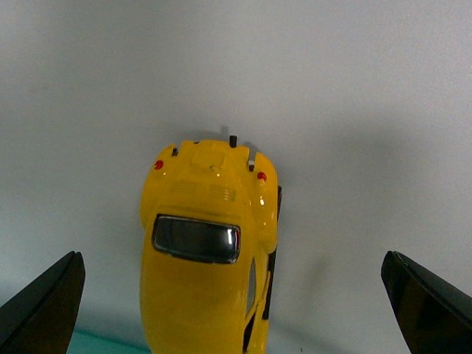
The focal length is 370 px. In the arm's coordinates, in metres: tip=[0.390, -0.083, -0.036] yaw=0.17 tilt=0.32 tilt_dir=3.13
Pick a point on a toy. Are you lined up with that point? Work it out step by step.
Toy: pixel (207, 274)
Where the gripper would land: (226, 254)
Error right in the image ≈ -0.002 m
Error up in the image ≈ 0.000 m
Image right, in the arm's axes = (cos(yaw), sin(yaw)) = (cos(0.17), sin(0.17)) = (0.986, 0.169)
Image up, in the arm's axes = (-sin(yaw), cos(yaw)) = (-0.169, 0.986)
Move = error right · image right + error up · image up = -0.002 · (0.986, 0.169) + 0.000 · (-0.169, 0.986) = (-0.002, 0.000) m
Goal = tip + move = (0.390, -0.083) + (-0.002, 0.000) = (0.388, -0.083) m
Length of the move = √((-0.002)² + 0.000²) = 0.002 m
Lined up (within 0.02 m)? 0.002 < 0.02, so yes
